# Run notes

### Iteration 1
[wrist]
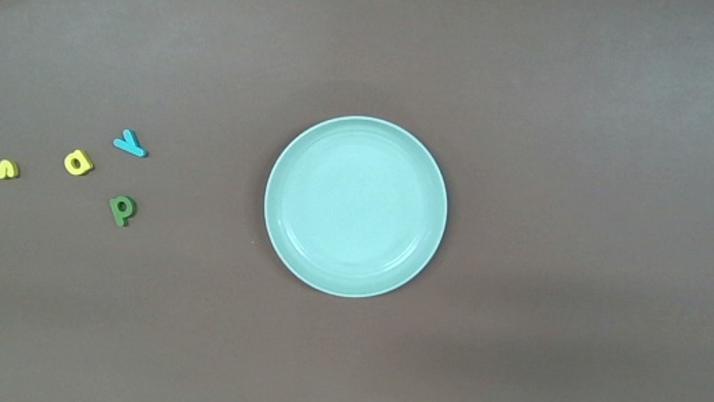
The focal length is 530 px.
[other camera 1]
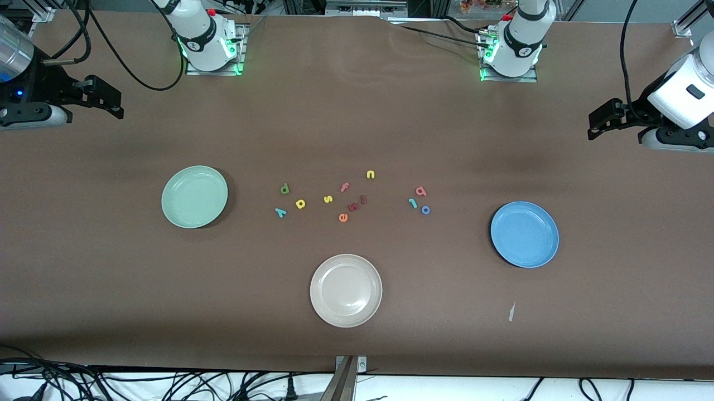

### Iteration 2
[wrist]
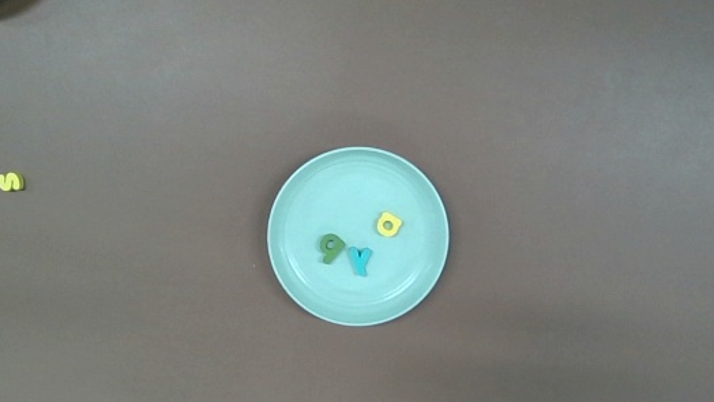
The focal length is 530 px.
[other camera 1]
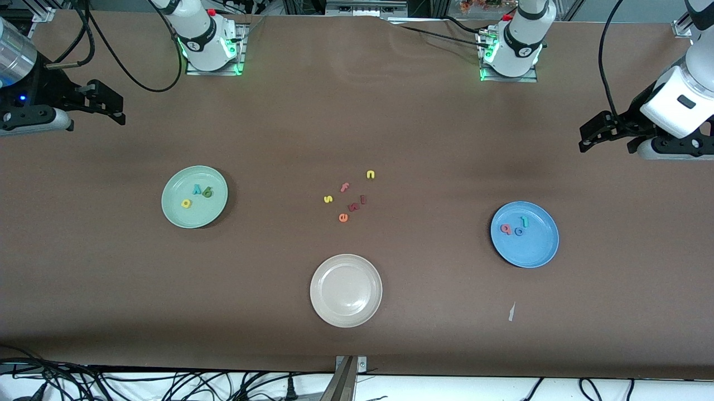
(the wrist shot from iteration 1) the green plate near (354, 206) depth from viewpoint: 591 mm
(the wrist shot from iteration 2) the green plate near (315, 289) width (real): 199 mm
